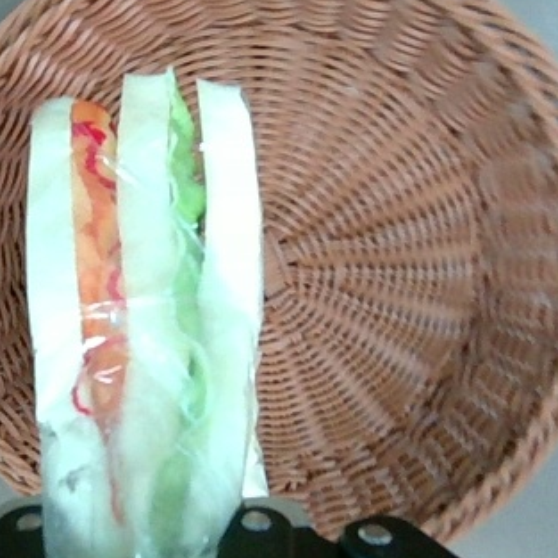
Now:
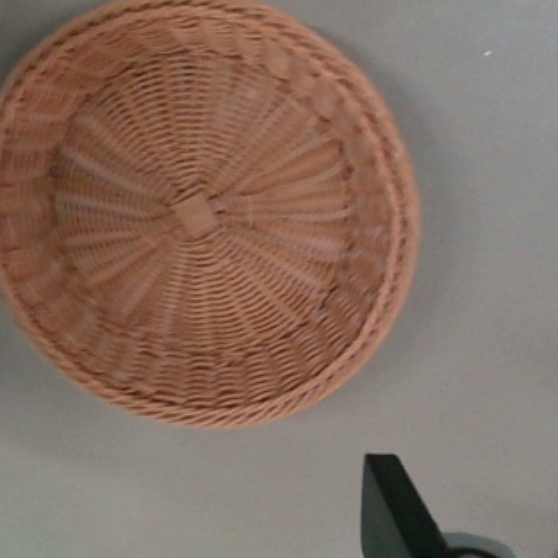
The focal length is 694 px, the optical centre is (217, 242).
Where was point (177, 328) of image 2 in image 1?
hidden
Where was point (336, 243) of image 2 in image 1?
[455, 312]
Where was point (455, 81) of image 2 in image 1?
out of view
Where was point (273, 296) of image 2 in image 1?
[359, 388]
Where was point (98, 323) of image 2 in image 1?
hidden
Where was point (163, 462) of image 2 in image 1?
out of view
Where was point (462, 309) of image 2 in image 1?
out of view
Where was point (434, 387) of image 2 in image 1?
out of view
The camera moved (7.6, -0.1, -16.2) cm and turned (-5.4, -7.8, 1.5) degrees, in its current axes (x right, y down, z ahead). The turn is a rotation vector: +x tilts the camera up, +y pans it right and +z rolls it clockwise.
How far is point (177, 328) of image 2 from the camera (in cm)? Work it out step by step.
In image 1: hidden, so can't triangulate
Depth by eye: about 51.5 cm
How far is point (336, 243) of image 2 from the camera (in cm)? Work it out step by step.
In image 1: (455, 312)
Lens distortion: small
Without the rotation = (455, 312) rotated by (5.4, 7.8, -1.5) degrees = (566, 241)
Disparity in x = 566 - 336 = 230 px
Pixels from centre = 566 - 217 = 349 px
Depth = (focal length * move right - pixels from centre * move ahead) / disparity = (694 * 7.6 - 349 * (-16.2)) / 230 = (5274.4 - (-5653.8)) / 230 = 10928.2 / 230 = 47.5 cm
